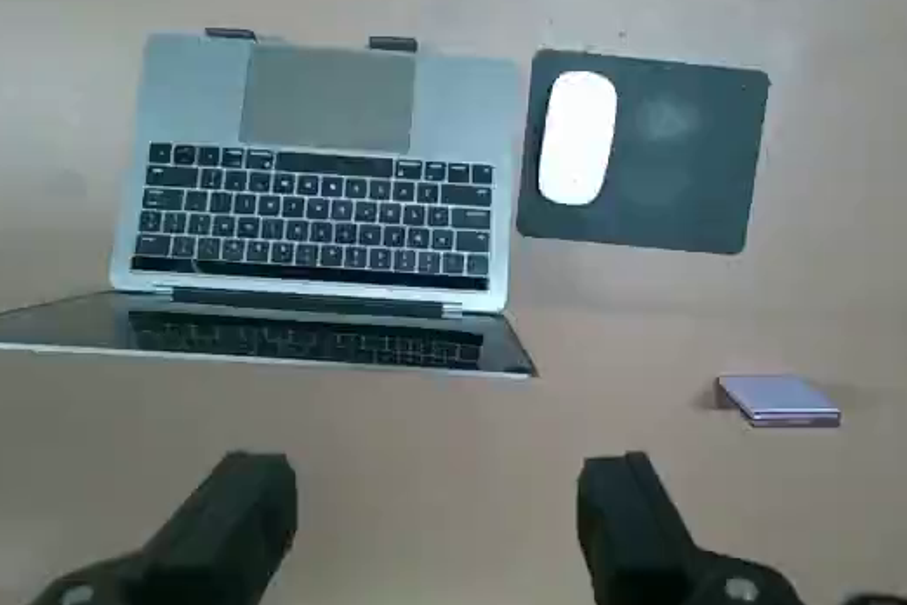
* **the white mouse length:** 11.0 centimetres
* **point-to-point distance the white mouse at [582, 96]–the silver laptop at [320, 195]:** 23.0 centimetres
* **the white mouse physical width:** 5.6 centimetres
